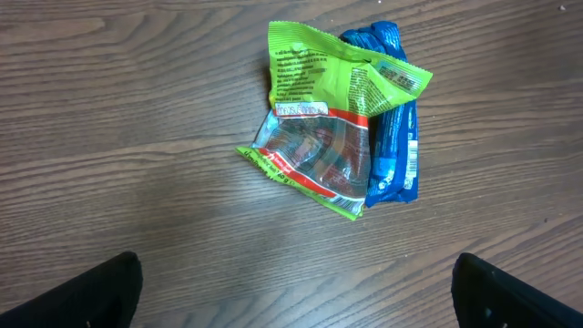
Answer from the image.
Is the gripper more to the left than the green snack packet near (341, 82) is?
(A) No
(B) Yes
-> B
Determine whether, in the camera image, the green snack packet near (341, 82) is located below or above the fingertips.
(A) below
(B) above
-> B
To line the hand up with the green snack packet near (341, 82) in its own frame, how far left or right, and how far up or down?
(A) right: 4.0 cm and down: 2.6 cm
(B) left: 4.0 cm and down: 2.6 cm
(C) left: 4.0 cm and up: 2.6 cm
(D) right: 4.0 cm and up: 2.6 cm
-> D
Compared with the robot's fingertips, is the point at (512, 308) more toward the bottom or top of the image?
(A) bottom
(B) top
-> A
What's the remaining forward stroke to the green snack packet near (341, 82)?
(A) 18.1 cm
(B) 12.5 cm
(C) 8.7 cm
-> A
